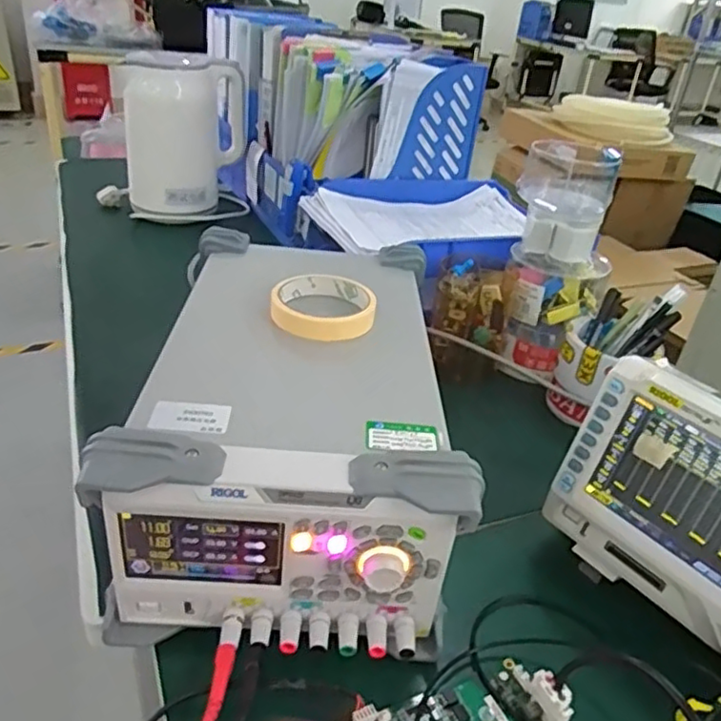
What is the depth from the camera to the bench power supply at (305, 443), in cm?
54.6
